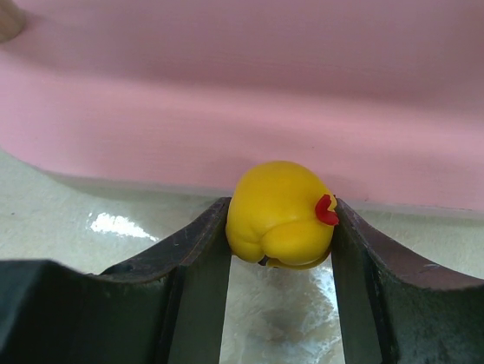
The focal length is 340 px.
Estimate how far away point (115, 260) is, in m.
0.18
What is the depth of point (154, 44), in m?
0.20
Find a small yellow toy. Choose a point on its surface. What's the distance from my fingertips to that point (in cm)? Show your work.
Where the fingertips would meet: at (281, 206), depth ≈ 14.9 cm
Small yellow toy: at (277, 203), depth ≈ 10.0 cm
Ahead = object depth − fingertip depth = 10.0 − 14.9 = -4.9 cm
Right of the fingertips ≈ -0.1 cm
Down from the fingertips ≈ -0.7 cm
Distance = √(ahead² + right² + down²) = √((-4.9)² + (-0.1)² + (-0.7)²) = 5.0 cm
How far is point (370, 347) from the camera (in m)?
0.08
